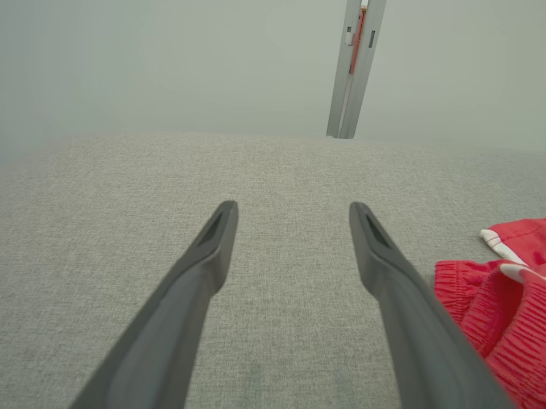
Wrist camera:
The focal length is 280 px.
depth order point 309,229 vs point 375,145 - farther ... Point 375,145.
range to point 120,158 ... 345 millimetres.
nearest pick (point 259,36, point 15,389) ... Point 15,389.
distance from camera to point 319,350 ... 172 millimetres.
